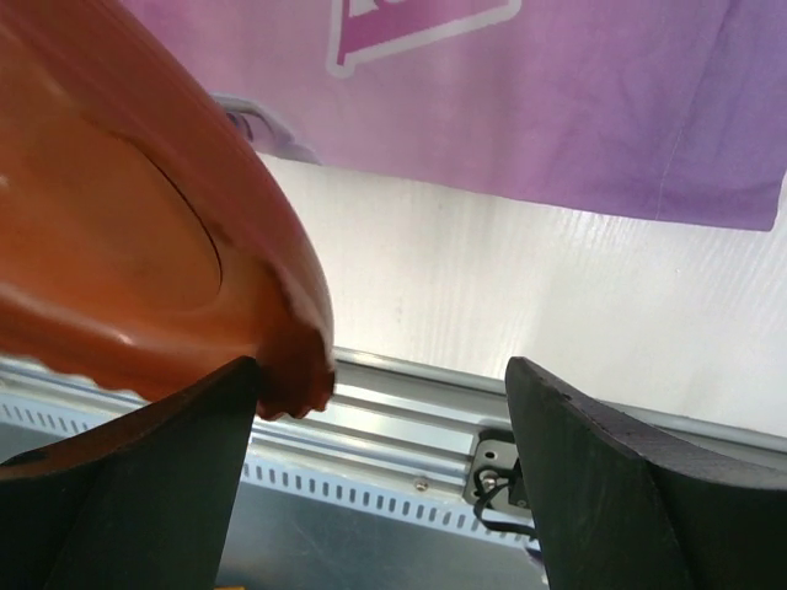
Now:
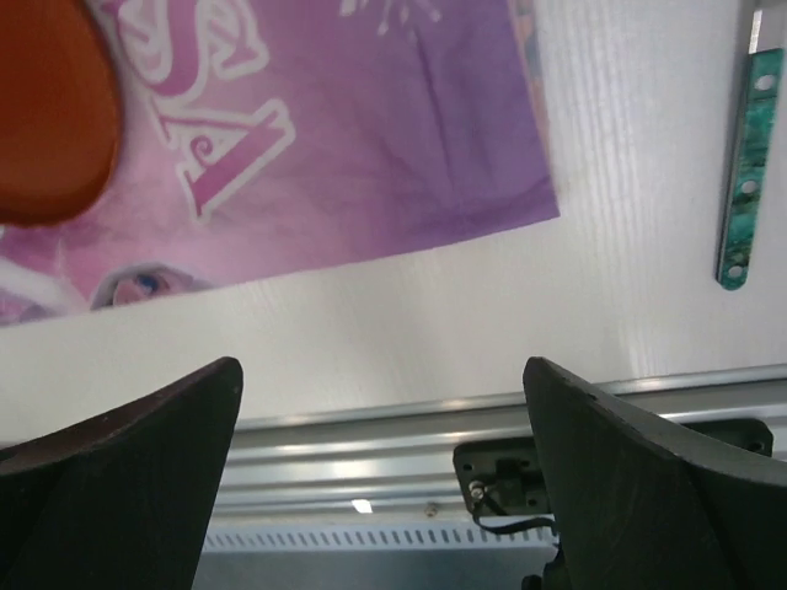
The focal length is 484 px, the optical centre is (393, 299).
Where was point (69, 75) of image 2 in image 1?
out of view
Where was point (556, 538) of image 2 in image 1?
[534, 546]
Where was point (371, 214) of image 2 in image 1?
[557, 147]
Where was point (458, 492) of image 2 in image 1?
[457, 473]
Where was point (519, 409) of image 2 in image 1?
hidden
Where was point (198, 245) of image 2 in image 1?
[320, 99]
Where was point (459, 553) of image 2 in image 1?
[426, 533]
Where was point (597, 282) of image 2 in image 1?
[741, 313]
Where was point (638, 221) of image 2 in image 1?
out of view
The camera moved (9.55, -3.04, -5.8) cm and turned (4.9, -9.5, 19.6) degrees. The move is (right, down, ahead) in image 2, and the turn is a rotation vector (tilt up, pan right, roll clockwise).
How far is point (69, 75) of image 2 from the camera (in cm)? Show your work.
Same point in image 1: out of view, so can't triangulate
Estimated depth ~ 25.0 cm
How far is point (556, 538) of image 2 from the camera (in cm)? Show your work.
Same point in image 1: (534, 546)
Lens distortion: small
Without the rotation = (534, 546) rotated by (-4.9, 9.5, -19.6) degrees = (729, 538)
Parallax in x = 729 - 556 = 173 px
Pixels from centre = 729 - 393 = 336 px
Depth = (focal length * move right - pixels from centre * move ahead) / parallax = (484 * 9.55 - 336 * (-5.8)) / 173 = (4622.2 - (-1948.8)) / 173 = 6571 / 173 = 38.0 cm
